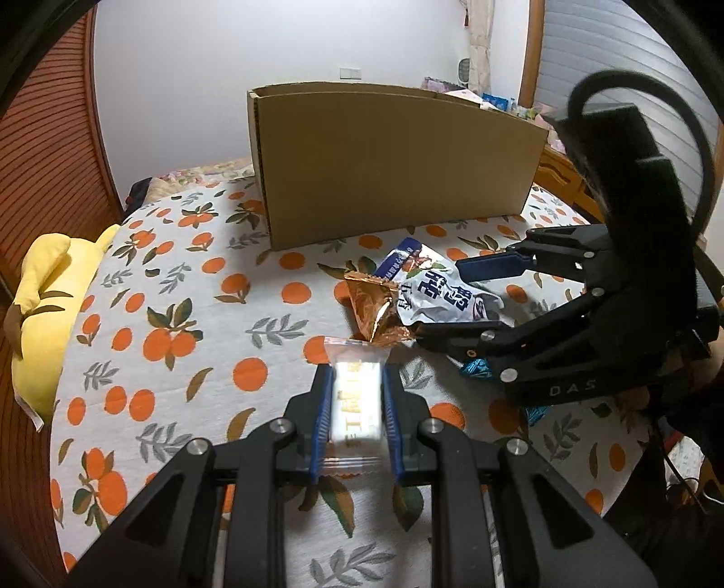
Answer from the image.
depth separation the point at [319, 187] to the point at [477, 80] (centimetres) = 125.4
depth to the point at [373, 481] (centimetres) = 10.7
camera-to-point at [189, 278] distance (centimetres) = 18.9
